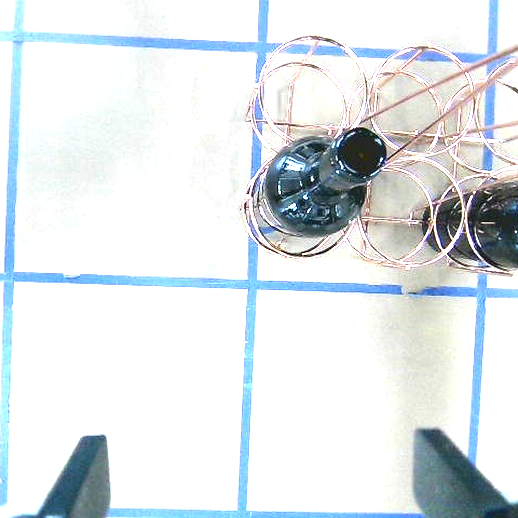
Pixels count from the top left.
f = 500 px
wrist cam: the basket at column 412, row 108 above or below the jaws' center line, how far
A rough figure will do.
About 7 inches up.
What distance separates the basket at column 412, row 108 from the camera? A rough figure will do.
I'd say 20 inches.
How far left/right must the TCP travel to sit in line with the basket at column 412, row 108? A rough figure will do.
Estimate: 7 inches right.
